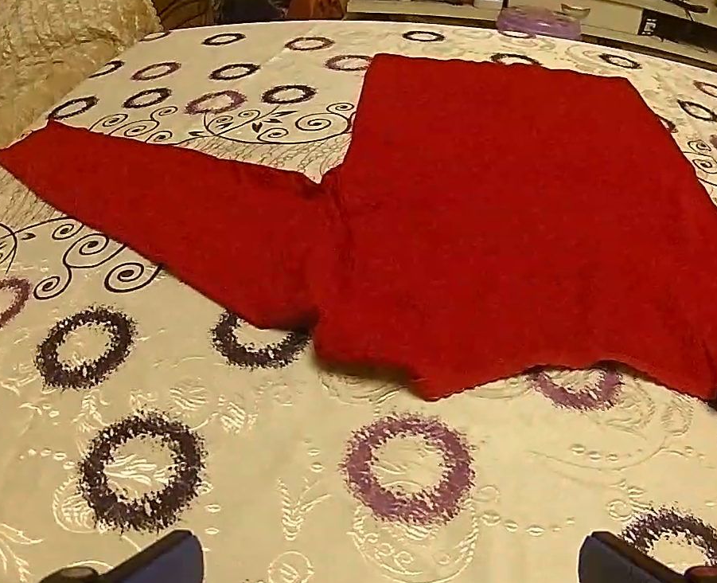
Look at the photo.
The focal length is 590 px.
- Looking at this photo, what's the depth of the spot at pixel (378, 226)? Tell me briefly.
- 0.406 metres or so.
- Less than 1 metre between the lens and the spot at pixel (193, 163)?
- yes
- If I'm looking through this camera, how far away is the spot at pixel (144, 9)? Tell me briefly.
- The camera is 1.287 metres from the spot at pixel (144, 9).
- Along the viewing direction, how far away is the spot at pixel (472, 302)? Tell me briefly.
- About 0.349 metres from the camera.
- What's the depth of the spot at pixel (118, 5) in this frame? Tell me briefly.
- I'd estimate 1.231 metres.
